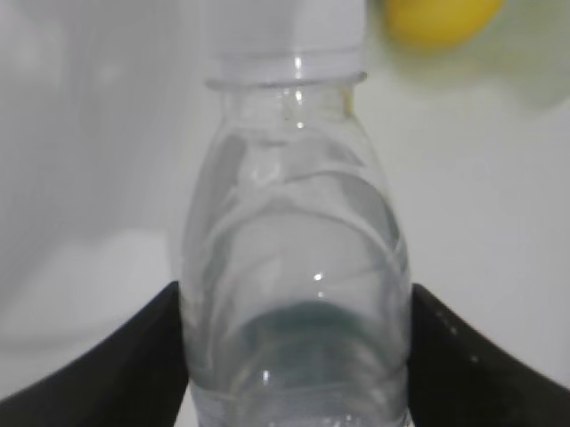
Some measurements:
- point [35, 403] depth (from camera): 6.5 cm.
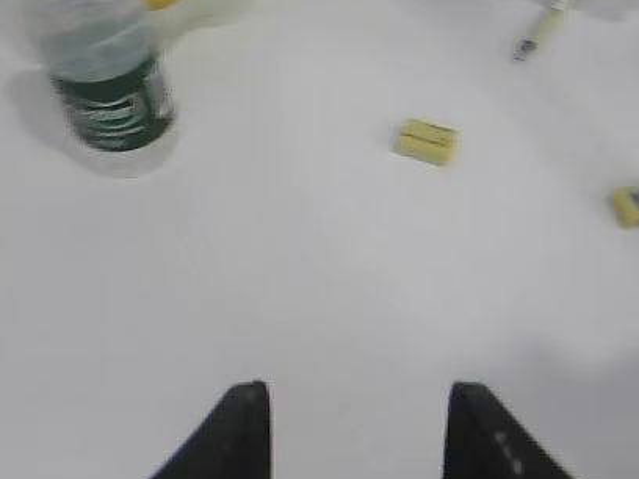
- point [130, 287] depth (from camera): 41.3 cm.
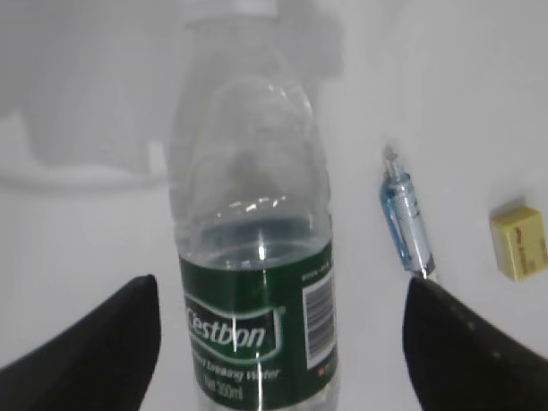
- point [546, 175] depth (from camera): 22.5 cm.
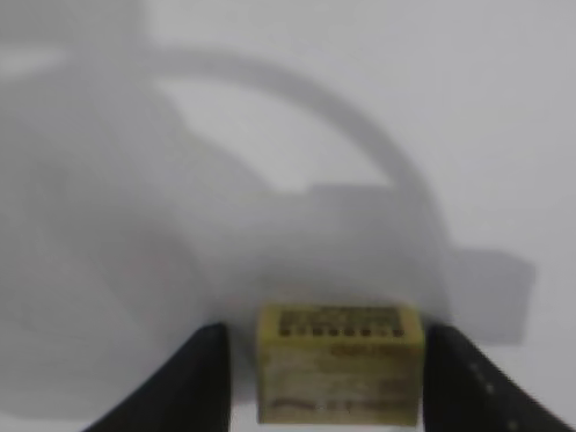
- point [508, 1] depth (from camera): 9.5 cm.
